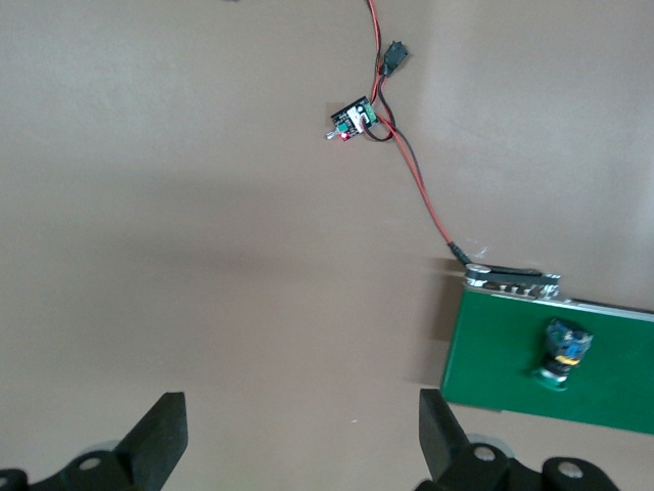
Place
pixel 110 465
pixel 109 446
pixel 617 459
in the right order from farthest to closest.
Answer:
pixel 109 446 > pixel 617 459 > pixel 110 465

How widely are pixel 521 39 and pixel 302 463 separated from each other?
661 millimetres

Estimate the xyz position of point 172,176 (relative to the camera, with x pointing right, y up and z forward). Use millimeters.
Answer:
(-210, 98, 524)

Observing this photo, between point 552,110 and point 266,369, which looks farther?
point 266,369

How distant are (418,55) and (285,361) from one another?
0.44m

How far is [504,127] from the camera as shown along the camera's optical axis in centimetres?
48.2

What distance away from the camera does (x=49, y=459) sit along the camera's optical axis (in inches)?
25.63

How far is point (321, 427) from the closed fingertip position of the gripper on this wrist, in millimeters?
484

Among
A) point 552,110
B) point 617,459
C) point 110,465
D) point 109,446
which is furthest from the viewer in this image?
point 109,446

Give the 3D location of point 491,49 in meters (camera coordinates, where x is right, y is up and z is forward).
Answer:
(0.189, 0.236, 0.462)

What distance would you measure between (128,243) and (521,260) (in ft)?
1.76

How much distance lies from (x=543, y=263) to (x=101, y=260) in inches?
23.89

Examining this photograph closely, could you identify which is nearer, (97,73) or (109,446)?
(97,73)

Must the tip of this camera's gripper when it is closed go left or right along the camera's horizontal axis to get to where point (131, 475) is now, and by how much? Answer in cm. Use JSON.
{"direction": "left", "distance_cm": 4.5}

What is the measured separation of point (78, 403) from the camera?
621 mm

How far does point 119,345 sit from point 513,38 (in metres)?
0.67

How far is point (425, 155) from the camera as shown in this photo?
1.628 ft

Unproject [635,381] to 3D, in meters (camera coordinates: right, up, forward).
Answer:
(0.370, -0.159, 0.476)

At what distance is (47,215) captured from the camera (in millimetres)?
548

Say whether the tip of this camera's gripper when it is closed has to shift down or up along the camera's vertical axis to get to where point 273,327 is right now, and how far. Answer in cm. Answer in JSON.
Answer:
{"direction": "down", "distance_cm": 4.9}

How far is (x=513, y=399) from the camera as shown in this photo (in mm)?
490

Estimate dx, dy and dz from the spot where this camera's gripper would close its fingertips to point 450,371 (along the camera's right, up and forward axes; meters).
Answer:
(0.160, -0.090, 0.328)

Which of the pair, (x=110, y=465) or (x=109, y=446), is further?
(x=109, y=446)

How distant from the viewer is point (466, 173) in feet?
1.63

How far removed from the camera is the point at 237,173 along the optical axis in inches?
20.38

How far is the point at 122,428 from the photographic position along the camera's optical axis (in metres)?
0.63

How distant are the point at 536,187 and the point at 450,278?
6.21 inches
